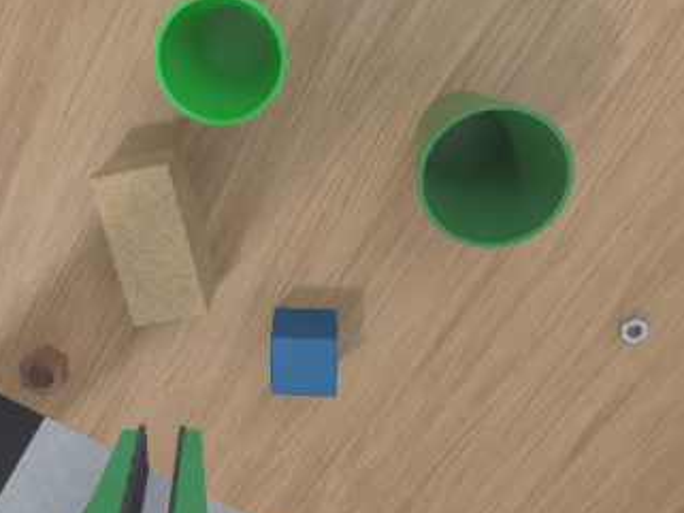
Need depth of the cube @ (303, 352) from the camera. (in cm) No need to be exact. Format: JSON -> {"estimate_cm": 49}
So how far away from us is the box @ (156, 235) in this picture, in cm? No need to be exact. Format: JSON -> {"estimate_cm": 45}
In this picture, how far from the camera is the nut @ (37, 377), in cm? No need to be exact. Format: JSON -> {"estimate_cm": 54}
Judging by depth only, is the surface at (563, 199) nearer to the viewer than the surface at (207, 452)? Format: JSON -> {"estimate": true}
Which is closer: the surface at (69, 445), the cup @ (220, 58)? Format: JSON -> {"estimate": "cup @ (220, 58)"}
For this image, determine the depth of the surface at (69, 269). (in cm) No need to be exact. Format: JSON -> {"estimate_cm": 51}
What's the distance from my viewpoint to the surface at (408, 262), in cm? No need to be exact. Format: JSON -> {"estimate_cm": 52}
